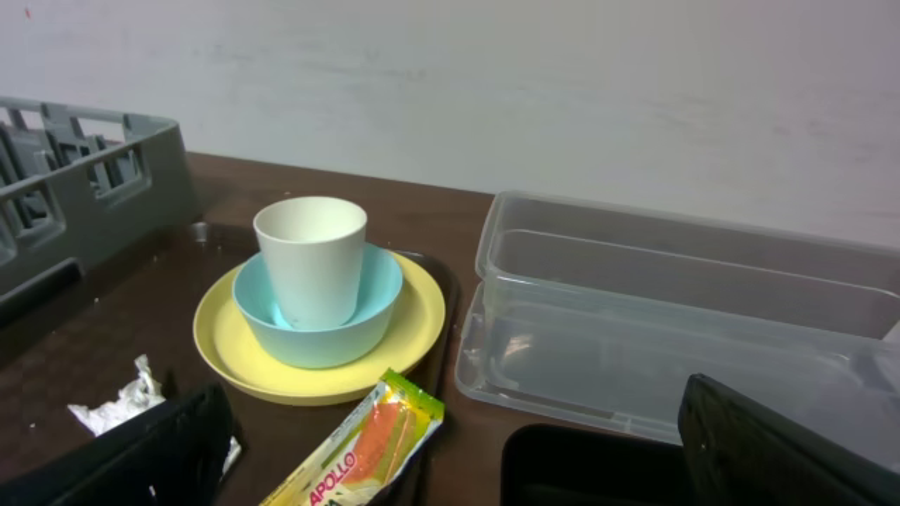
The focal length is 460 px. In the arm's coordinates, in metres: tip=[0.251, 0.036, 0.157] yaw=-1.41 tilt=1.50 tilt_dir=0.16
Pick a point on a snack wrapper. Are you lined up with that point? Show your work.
Snack wrapper: at (355, 464)
Where the gripper would land, going straight down: below the image
Gap right in the image ≈ -0.042 m
Gap up in the image ≈ 0.092 m
Image right, in the arm's axes = (cos(yaw), sin(yaw)) = (cos(-1.41), sin(-1.41)) = (0.160, -0.987)
Image up, in the arm's axes = (-sin(yaw), cos(yaw)) = (0.987, 0.160)
Move = gap right × image right + gap up × image up = -0.042 × (0.160, -0.987) + 0.092 × (0.987, 0.160) = (0.084, 0.056) m
Target = tip + move = (0.251, 0.036) + (0.084, 0.056) = (0.335, 0.092) m
Length of the move = √(0.084² + 0.056²) = 0.101 m
Lined up (within 0.02 m)? 0.101 ≥ 0.02, so no
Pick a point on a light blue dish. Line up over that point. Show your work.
Light blue dish: at (304, 349)
Where the gripper would land, going straight down: below the image
Gap right in the image ≈ -0.086 m
Gap up in the image ≈ 0.162 m
Image right, in the arm's axes = (cos(yaw), sin(yaw)) = (cos(-1.41), sin(-1.41)) = (0.160, -0.987)
Image up, in the arm's axes = (-sin(yaw), cos(yaw)) = (0.987, 0.160)
Move = gap right × image right + gap up × image up = -0.086 × (0.160, -0.987) + 0.162 × (0.987, 0.160) = (0.146, 0.111) m
Target = tip + move = (0.251, 0.036) + (0.146, 0.111) = (0.397, 0.147) m
Length of the move = √(0.146² + 0.111²) = 0.183 m
Lined up to begin with (within 0.02 m)? 0.183 ≥ 0.02, so no
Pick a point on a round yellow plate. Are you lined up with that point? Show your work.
Round yellow plate: at (283, 384)
Where the gripper would land, going straight down: below the image
Gap right in the image ≈ -0.101 m
Gap up in the image ≈ 0.154 m
Image right, in the arm's axes = (cos(yaw), sin(yaw)) = (cos(-1.41), sin(-1.41)) = (0.160, -0.987)
Image up, in the arm's axes = (-sin(yaw), cos(yaw)) = (0.987, 0.160)
Move = gap right × image right + gap up × image up = -0.101 × (0.160, -0.987) + 0.154 × (0.987, 0.160) = (0.136, 0.124) m
Target = tip + move = (0.251, 0.036) + (0.136, 0.124) = (0.387, 0.160) m
Length of the move = √(0.136² + 0.124²) = 0.184 m
Lined up (within 0.02 m)? 0.184 ≥ 0.02, so no
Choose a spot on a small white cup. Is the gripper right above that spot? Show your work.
Small white cup: at (311, 226)
Where the gripper would land, going straight down: below the image
Gap right in the image ≈ -0.098 m
Gap up in the image ≈ 0.244 m
Image right, in the arm's axes = (cos(yaw), sin(yaw)) = (cos(-1.41), sin(-1.41)) = (0.160, -0.987)
Image up, in the arm's axes = (-sin(yaw), cos(yaw)) = (0.987, 0.160)
Move = gap right × image right + gap up × image up = -0.098 × (0.160, -0.987) + 0.244 × (0.987, 0.160) = (0.225, 0.136) m
Target = tip + move = (0.251, 0.036) + (0.225, 0.136) = (0.476, 0.172) m
Length of the move = √(0.225² + 0.136²) = 0.263 m
Lined up (within 0.02 m)? 0.263 ≥ 0.02, so no
